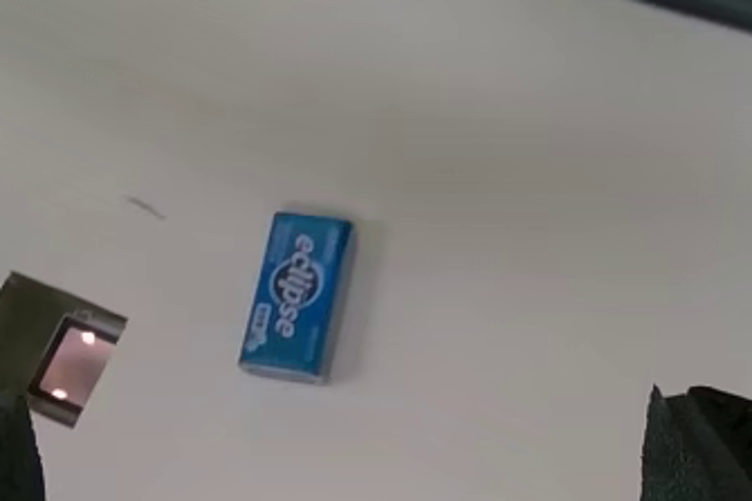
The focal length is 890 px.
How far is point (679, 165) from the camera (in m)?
0.431
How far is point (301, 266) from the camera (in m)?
0.412
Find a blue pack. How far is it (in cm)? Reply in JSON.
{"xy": [297, 293], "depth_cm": 40.9}
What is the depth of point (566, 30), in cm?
45.5
